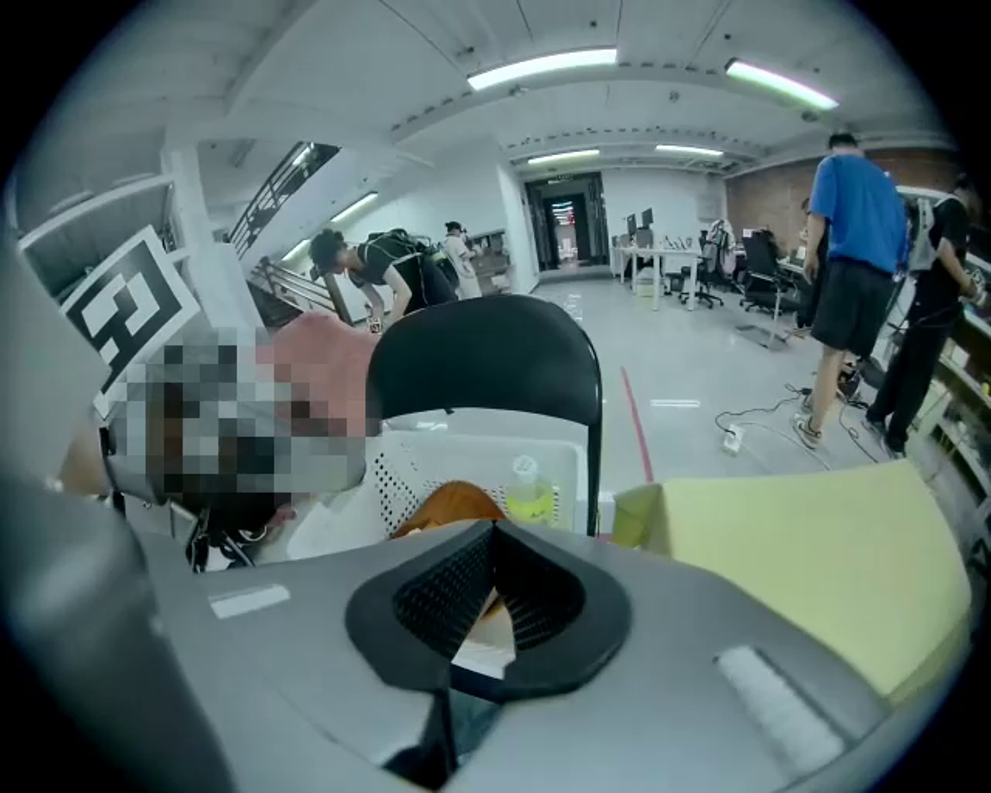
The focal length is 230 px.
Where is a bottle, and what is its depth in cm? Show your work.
Pixel: (531, 494)
Opposite edges: (507, 490), (552, 490)
Size in pixels = 552 - 507 = 45 px
Real size ≈ 5.6 cm
Depth = focal length × real size / size in pixels = 230 × 5.6 / 45 = 28.6 cm
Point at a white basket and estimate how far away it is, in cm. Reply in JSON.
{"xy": [408, 463], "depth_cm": 42.4}
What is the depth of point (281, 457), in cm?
9.6
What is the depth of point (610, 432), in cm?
110.7
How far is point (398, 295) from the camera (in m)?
1.30
